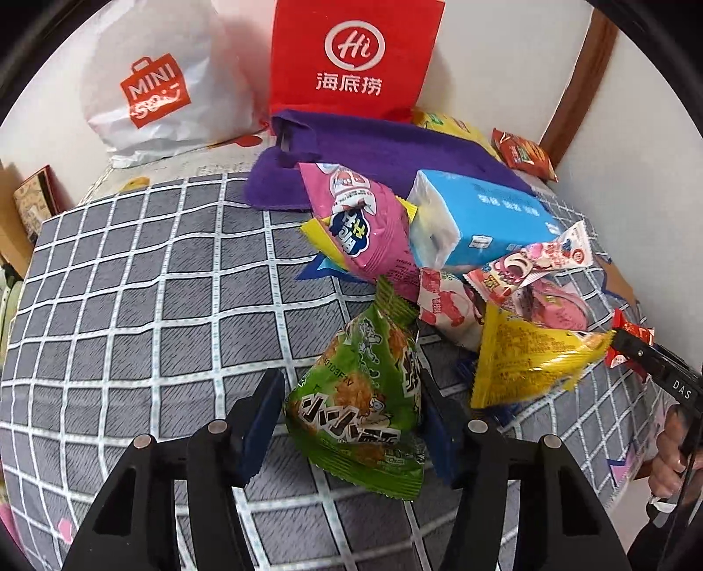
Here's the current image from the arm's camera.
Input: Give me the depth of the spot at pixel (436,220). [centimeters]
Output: Roughly 18.8 cm from the viewpoint.
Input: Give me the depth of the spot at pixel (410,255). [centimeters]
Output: Roughly 15.7 cm from the viewpoint.
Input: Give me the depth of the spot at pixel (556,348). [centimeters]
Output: Roughly 11.1 cm from the viewpoint.
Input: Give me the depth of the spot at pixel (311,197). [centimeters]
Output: Roughly 16.1 cm from the viewpoint.
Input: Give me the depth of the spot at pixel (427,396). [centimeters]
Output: Roughly 9.2 cm from the viewpoint.
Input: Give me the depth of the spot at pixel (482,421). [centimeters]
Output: Roughly 7.3 cm from the viewpoint.
